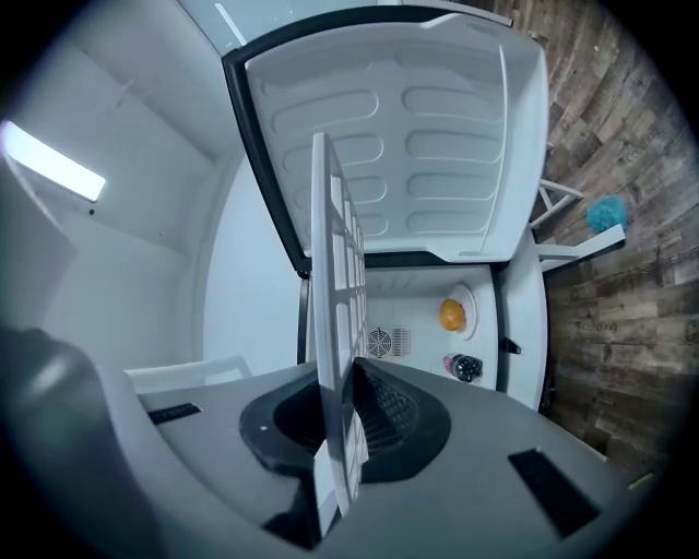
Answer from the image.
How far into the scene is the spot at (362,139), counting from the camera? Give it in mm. 175
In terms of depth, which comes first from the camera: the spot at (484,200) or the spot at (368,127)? spot at (368,127)
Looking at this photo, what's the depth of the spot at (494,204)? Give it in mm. 200
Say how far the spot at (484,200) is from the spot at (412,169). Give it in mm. 127
